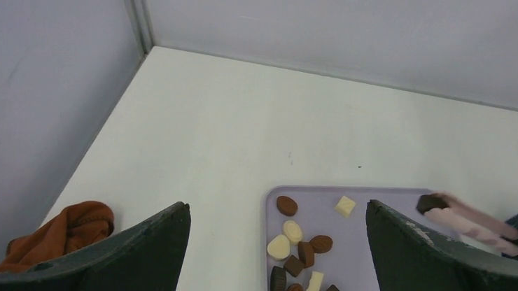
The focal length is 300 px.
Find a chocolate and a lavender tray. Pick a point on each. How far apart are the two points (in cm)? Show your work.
Chocolate: at (285, 203), depth ~ 45.9 cm
Lavender tray: at (345, 265), depth ~ 43.0 cm
Difference across the image ~ 12.0 cm
Depth difference = 45.9 - 43.0 = 2.9 cm
Total distance = sqrt(difference across the image**2 + depth difference**2) = sqrt(12.0**2 + 2.9**2) = 12.3 cm
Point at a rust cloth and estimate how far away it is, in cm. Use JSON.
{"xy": [81, 225], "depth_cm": 37.0}
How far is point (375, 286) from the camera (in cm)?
41.9
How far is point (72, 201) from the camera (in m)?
0.435
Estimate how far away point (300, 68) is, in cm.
69.0
